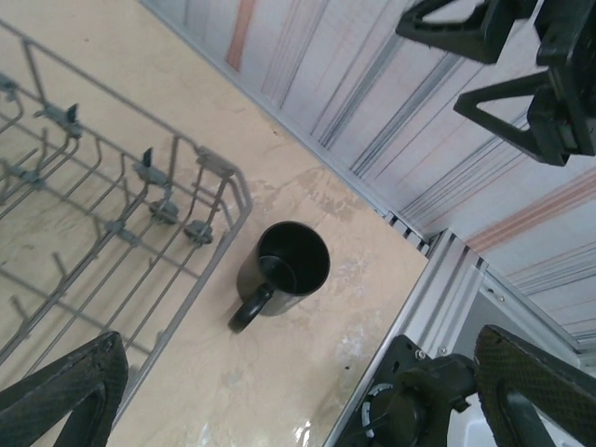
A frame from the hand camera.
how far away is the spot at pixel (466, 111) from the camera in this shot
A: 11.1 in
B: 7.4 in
A
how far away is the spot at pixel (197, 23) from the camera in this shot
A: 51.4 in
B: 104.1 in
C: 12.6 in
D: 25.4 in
D
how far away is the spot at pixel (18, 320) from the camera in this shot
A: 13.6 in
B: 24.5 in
A
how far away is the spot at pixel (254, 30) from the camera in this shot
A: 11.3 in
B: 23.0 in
B
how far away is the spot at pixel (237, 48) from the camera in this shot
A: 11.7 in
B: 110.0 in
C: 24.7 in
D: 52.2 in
C
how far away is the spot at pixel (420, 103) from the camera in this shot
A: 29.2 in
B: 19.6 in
B
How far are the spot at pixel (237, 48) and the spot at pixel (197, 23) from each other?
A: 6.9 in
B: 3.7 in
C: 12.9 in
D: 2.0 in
B
